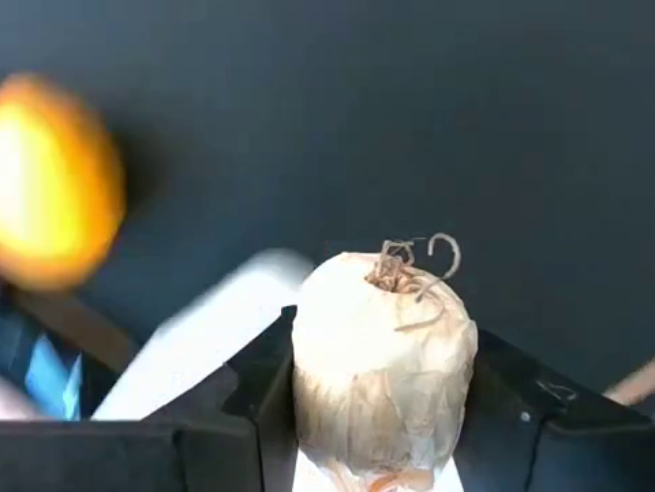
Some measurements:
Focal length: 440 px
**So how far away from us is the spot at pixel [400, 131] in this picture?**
Approx. 201 mm.

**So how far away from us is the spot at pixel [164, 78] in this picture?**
Approx. 210 mm.

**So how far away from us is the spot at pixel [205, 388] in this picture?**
Approx. 67 mm.

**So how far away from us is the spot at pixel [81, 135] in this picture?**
Approx. 210 mm.

